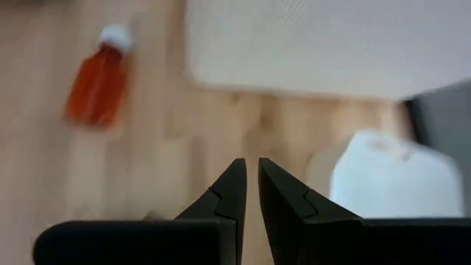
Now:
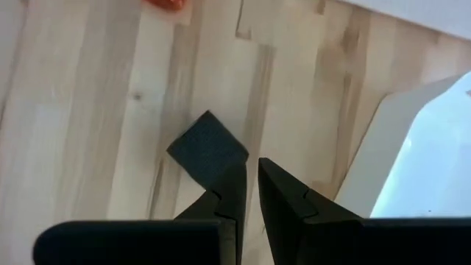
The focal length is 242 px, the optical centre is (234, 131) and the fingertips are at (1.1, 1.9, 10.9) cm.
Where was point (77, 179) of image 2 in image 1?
out of view
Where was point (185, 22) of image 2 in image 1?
[118, 136]
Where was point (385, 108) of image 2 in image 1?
[313, 168]
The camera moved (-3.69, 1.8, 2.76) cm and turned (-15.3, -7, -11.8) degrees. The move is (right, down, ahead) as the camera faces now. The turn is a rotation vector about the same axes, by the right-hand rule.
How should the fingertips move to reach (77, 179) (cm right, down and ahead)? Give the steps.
In image 1: out of view, so can't triangulate
Depth ≈ 21.9 cm
Right of the camera ≈ -14.4 cm
Down from the camera ≈ 4.5 cm
From the fingertips = (right, down, depth) − fingertips = (-14.4, 4.5, 21.9) − (1.1, 1.9, 10.9) = (-15.5, 2.6, 11.0) cm
If I closed now, would that point be between the fingertips? no
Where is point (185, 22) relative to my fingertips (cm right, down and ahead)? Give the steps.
In image 1: (118, 136)
Lens distortion: small
Corrected for the turn = (118, 136) rotated by (15.3, 7, 11.8) degrees = (156, 51)
Disparity in x = 156 − 185 = -29 px
Pixels from centre = 156 − 234 = -78 px
Depth = (focal length × move right − pixels from centre × move ahead) / disparity = (242 × (-3.69) − (-78) × 2.76) / (-29) = (-892.98 − (-215.28)) / (-29) = -677.7 / (-29) = 23.4 cm
Right of the camera = (x − centre x) × depth / focal length = (185 − 234) × 23.4 / 242 = -4.7 cm
Down from the camera = (y − centre y) × depth / focal length = (22 − 131) × 23.4 / 242 = -10.5 cm
From the fingertips = (right, down, depth) − fingertips = (-4.7, -10.5, 23.4) − (1.1, 1.9, 10.9) = (-5.8, -12.4, 12.5) cm
If I closed now, would that point be between the fingertips? no
